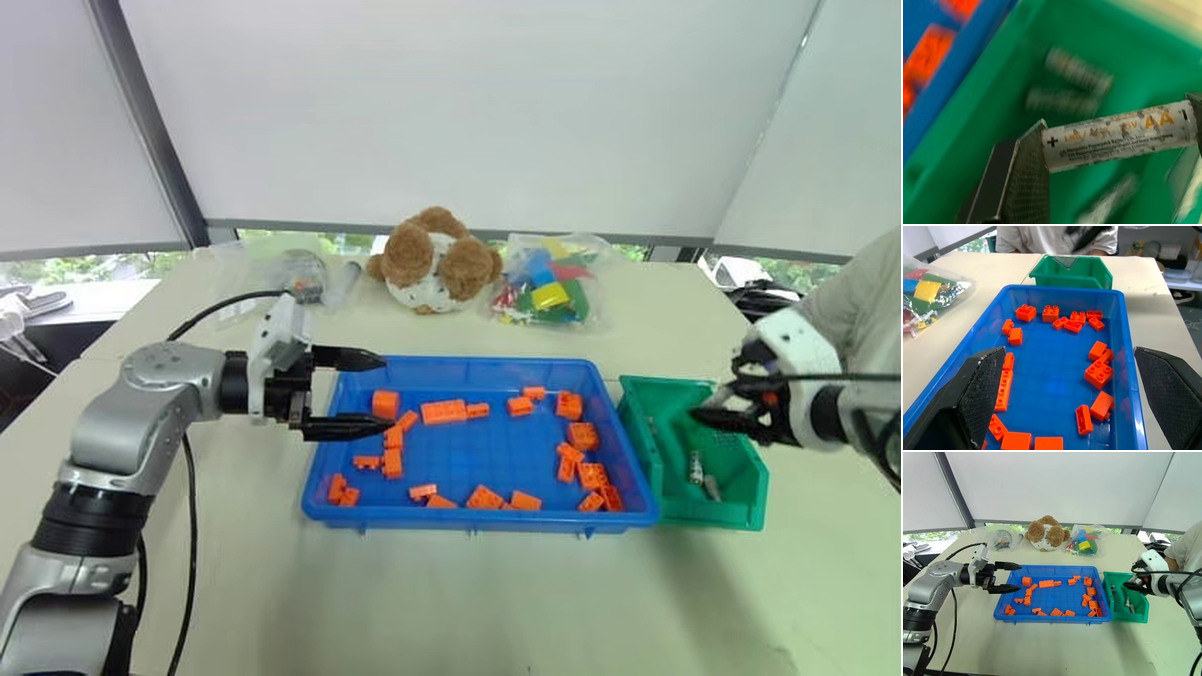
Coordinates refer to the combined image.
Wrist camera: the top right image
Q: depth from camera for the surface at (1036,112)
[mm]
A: Somewhere near 225 millimeters.
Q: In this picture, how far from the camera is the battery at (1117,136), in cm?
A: The depth is 10.1 centimeters.
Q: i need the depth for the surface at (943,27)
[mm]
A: Close to 236 millimeters.
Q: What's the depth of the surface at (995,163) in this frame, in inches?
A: About 3.0 inches.
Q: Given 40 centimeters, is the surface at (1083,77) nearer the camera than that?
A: yes
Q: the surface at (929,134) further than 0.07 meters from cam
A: yes
